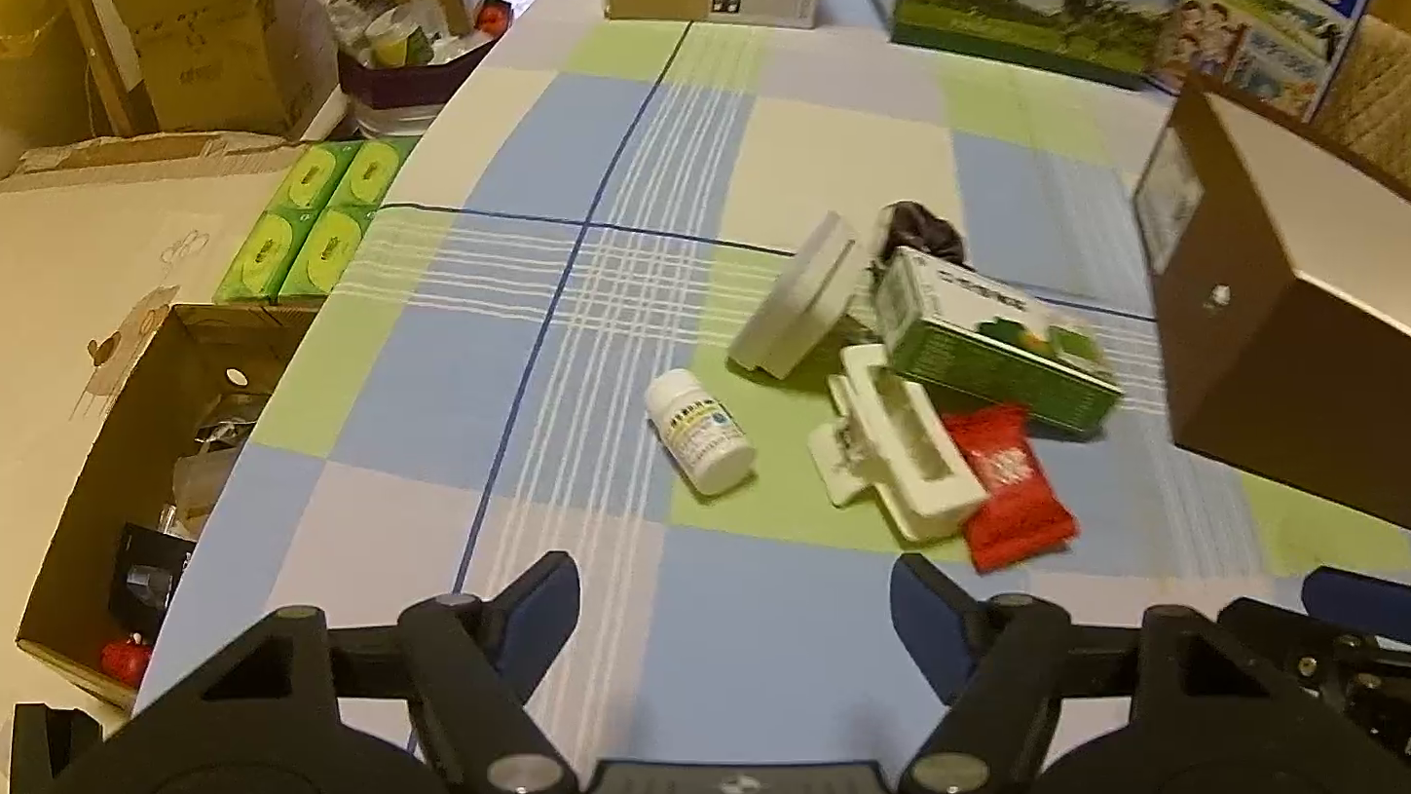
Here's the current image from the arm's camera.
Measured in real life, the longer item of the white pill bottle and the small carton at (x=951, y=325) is the small carton.
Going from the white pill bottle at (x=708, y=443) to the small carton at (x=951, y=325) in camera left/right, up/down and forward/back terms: 9.7 centimetres to the right, 4.6 centimetres up and 1.2 centimetres forward.
